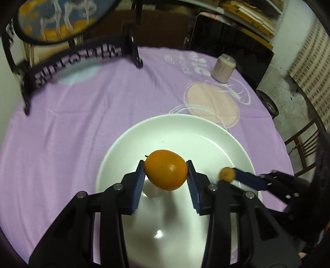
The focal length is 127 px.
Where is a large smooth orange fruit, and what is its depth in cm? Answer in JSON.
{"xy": [166, 169], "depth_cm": 10.0}
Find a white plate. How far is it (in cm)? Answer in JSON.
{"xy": [185, 132], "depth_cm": 22.2}
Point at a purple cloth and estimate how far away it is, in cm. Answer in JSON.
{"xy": [82, 115], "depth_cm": 22.1}
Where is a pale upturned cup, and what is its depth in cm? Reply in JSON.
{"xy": [222, 68], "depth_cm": 33.7}
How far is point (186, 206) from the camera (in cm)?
16.4
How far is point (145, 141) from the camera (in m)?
0.198
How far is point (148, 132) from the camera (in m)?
0.200
